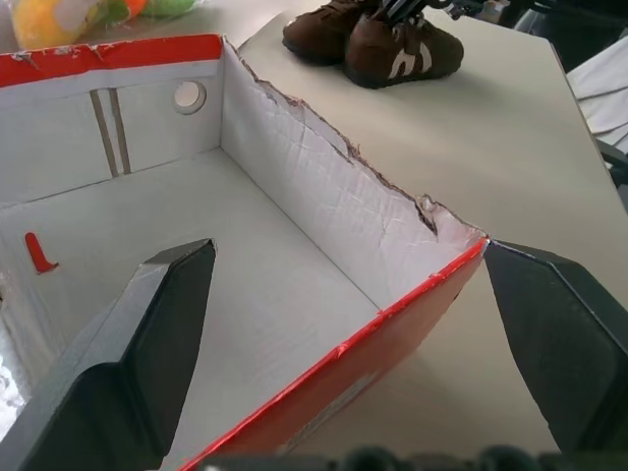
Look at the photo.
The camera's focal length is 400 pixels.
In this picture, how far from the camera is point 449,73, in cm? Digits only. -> 42.7
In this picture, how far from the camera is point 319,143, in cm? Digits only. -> 18.5
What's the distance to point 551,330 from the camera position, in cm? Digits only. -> 7.6
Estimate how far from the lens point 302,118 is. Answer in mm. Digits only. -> 187
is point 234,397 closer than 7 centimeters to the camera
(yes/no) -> No
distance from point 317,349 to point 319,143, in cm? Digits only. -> 9.3
